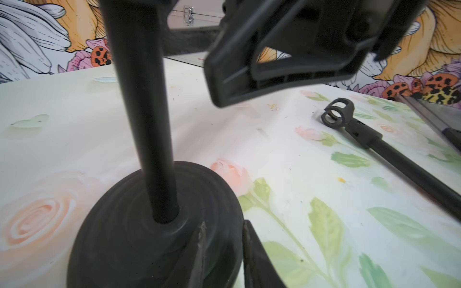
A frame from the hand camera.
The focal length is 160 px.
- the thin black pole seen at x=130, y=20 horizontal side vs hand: Left
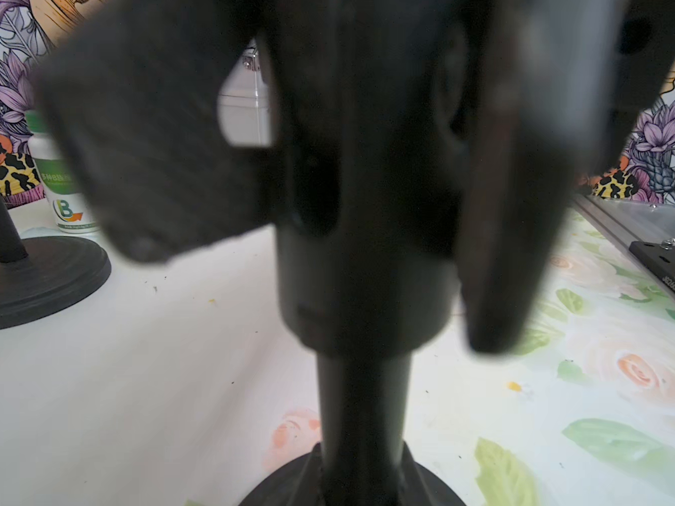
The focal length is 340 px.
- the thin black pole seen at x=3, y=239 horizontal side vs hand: Left
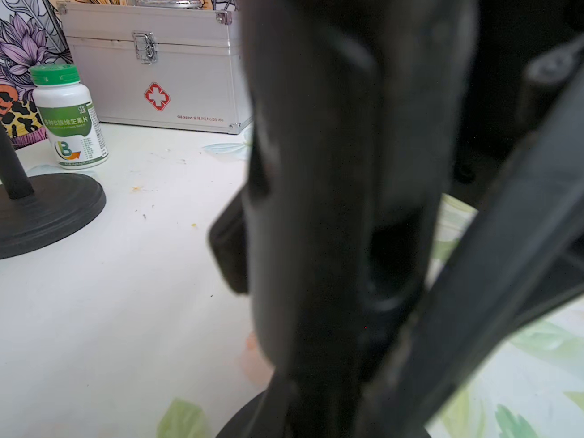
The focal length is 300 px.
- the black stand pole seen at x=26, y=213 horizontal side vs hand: Left
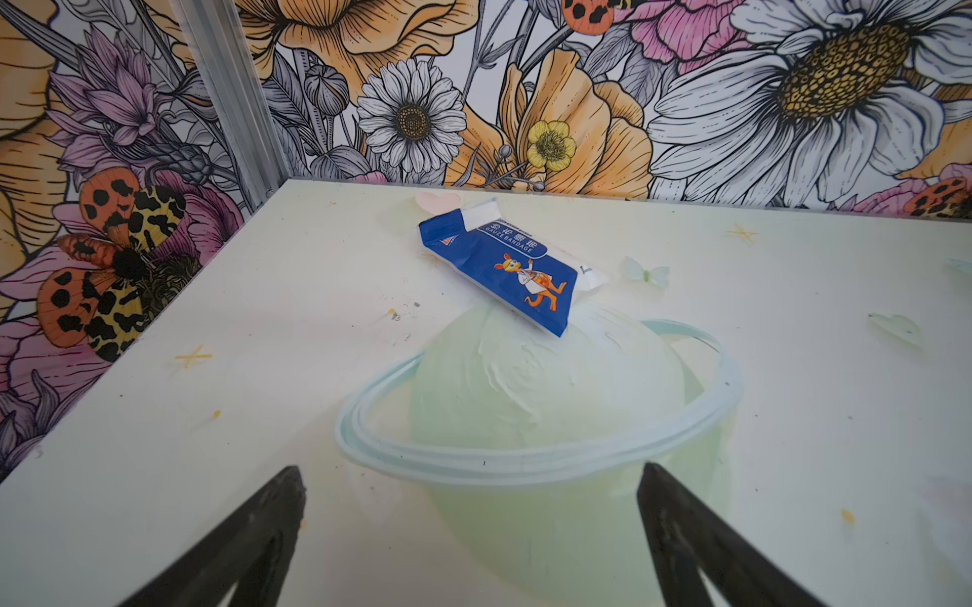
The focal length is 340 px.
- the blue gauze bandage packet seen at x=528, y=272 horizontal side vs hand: Right
